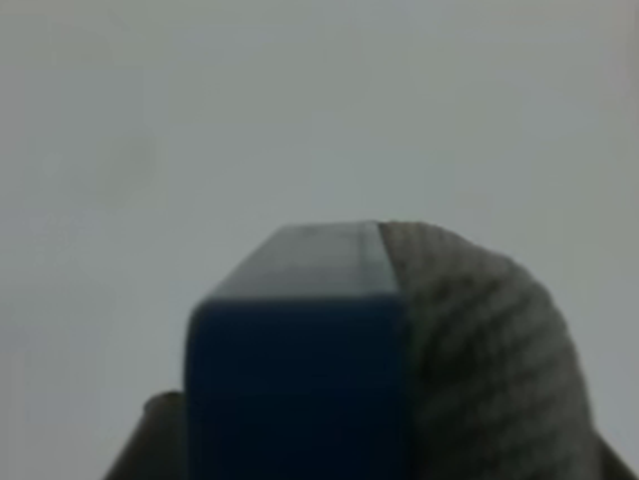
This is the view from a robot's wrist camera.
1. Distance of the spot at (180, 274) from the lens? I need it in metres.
0.282
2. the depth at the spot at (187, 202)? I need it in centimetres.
28.3
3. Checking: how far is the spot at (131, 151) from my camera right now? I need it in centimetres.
27.5
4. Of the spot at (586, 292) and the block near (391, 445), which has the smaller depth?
block near (391, 445)
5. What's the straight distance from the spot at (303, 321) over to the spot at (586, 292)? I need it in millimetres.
273
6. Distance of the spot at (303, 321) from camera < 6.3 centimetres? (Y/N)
N
